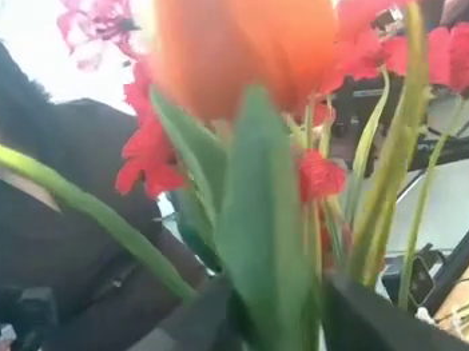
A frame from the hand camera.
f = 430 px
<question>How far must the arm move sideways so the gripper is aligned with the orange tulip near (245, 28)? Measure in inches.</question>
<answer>left by 0.4 in</answer>
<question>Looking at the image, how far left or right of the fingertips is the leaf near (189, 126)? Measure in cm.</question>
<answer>left by 2.3 cm</answer>
